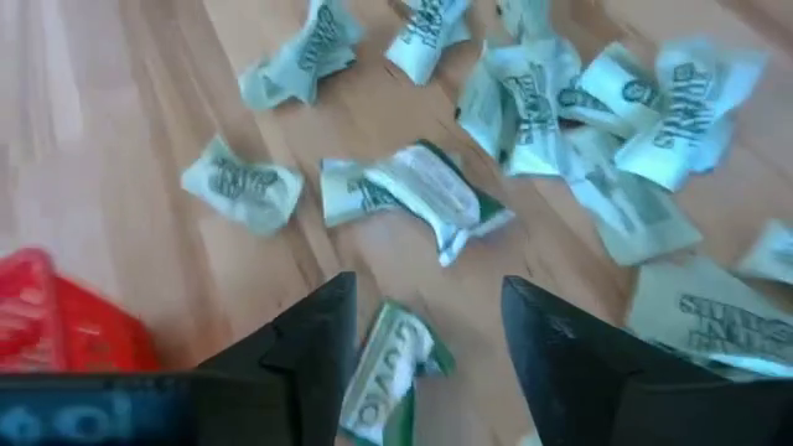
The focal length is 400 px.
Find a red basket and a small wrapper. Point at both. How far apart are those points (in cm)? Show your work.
Red basket: at (67, 333), depth ~ 12.1 cm
Small wrapper: at (252, 191), depth ~ 18.5 cm
Difference in the image plane ~ 5.9 cm
Depth difference = 18.5 - 12.1 = 6.4 cm
Distance = sqrt(difference in the image plane**2 + depth difference**2) = sqrt(5.9**2 + 6.4**2) = 8.7 cm
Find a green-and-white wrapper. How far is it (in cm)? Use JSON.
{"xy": [419, 175], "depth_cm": 16.3}
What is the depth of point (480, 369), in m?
0.147
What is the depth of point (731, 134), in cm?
16.3
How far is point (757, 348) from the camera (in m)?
0.125
